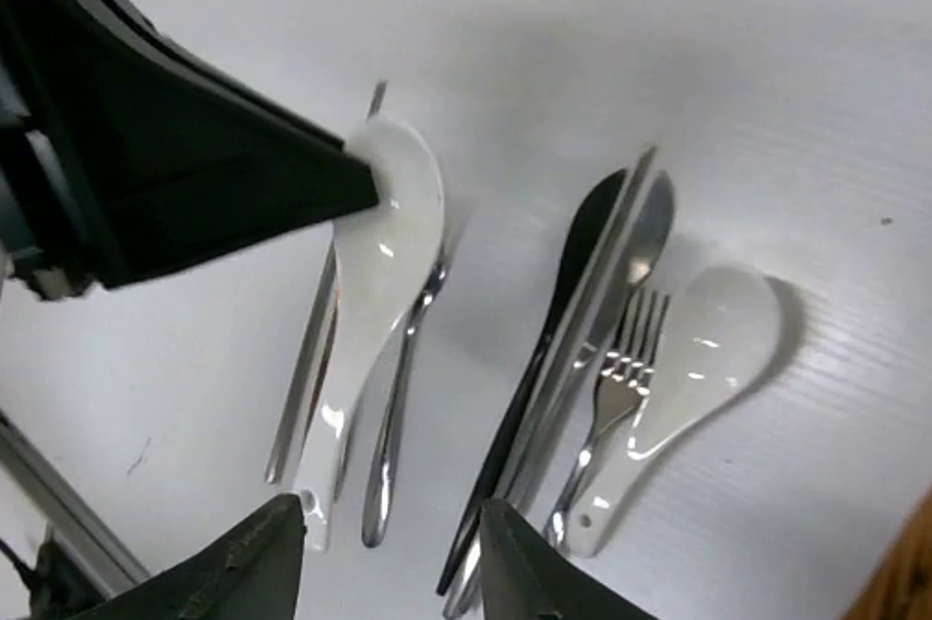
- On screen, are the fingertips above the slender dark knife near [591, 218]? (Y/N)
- N.
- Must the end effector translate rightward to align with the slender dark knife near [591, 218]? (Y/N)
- Y
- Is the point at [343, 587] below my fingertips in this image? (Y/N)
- Y.
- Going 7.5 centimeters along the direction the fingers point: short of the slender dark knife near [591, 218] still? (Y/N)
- Y
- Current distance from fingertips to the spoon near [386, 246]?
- It measures 11.9 centimeters.
